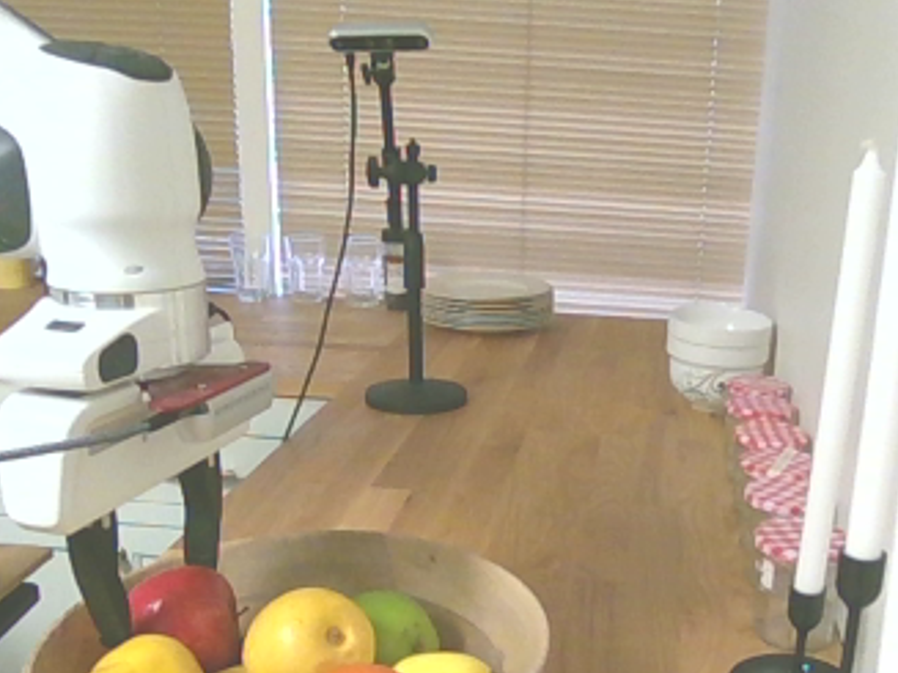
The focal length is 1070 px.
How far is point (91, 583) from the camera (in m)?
0.64
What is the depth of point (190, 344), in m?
0.63
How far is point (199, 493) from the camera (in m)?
0.71
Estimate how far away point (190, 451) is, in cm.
68.6
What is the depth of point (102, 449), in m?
0.60
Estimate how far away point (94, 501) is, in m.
0.60
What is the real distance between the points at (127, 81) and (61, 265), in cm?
10.8
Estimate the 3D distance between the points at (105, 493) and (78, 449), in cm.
3.6
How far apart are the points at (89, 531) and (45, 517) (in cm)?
4.3
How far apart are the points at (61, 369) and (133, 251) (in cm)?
8.0
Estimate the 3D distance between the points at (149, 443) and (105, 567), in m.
0.08
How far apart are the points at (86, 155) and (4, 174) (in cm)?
5.7
